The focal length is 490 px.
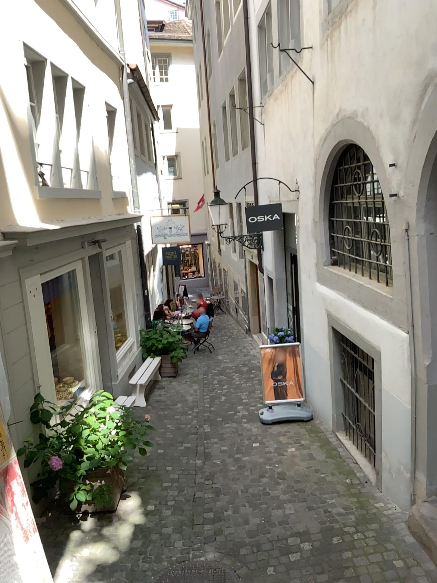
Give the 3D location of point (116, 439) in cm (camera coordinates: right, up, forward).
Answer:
(-104, -151, 492)

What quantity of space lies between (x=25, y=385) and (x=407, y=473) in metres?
3.71

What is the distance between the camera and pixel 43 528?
463 centimetres

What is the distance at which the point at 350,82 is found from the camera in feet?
15.1

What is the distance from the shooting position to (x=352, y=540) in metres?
4.16

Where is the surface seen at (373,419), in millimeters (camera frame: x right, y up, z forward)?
(1542, -1295, 4887)

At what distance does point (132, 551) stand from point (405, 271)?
3.41 meters

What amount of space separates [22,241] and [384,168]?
3.44 metres

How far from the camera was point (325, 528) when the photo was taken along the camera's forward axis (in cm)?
438

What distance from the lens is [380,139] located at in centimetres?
408

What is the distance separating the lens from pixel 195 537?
4500 millimetres

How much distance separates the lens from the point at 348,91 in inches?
184

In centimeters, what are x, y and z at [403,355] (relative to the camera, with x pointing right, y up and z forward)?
(160, -57, 426)

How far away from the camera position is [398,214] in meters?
3.98

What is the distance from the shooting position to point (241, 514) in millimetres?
4750

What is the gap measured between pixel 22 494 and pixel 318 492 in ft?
10.6
